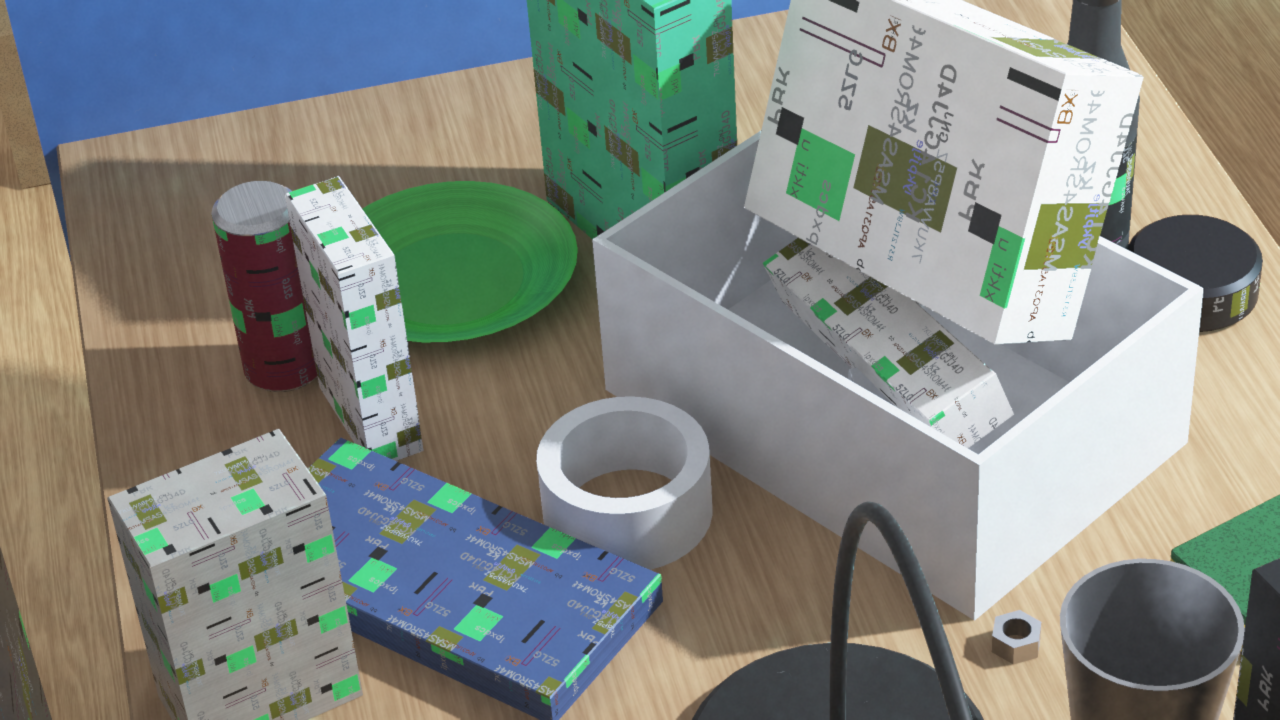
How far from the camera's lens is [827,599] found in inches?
59.86

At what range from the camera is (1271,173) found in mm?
2876

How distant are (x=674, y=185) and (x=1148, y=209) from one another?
13.34 inches

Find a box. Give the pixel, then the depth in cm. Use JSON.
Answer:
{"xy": [355, 319], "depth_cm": 155.1}

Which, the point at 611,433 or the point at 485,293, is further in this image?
the point at 485,293

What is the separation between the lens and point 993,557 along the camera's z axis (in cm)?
148.4

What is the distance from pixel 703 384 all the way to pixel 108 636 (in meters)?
1.037

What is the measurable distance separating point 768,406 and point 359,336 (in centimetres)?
24.4

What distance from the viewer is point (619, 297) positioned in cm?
160.4

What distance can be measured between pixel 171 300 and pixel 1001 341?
58.9 centimetres

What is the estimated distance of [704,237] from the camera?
166.6 cm

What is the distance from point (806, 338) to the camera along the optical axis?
169.3cm

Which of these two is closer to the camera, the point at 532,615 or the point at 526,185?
the point at 532,615

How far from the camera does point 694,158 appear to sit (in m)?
1.665

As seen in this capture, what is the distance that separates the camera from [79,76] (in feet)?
6.168

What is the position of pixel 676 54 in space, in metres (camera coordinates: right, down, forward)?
(0.022, -0.185, 1.608)

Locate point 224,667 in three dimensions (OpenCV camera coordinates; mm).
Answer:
(-222, 164, 1417)

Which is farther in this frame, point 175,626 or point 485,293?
point 485,293
